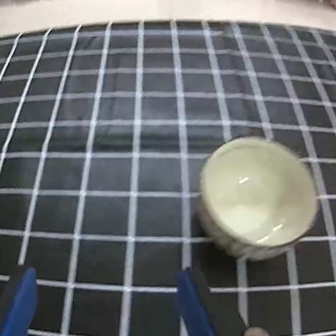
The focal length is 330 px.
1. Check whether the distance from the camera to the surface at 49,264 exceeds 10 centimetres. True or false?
true
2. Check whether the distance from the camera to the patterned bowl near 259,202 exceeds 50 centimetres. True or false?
false
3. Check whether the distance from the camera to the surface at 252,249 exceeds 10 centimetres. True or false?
true
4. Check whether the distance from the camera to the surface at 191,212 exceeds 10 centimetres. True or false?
true
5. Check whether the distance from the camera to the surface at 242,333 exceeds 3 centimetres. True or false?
true
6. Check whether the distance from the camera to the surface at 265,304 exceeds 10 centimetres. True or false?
true
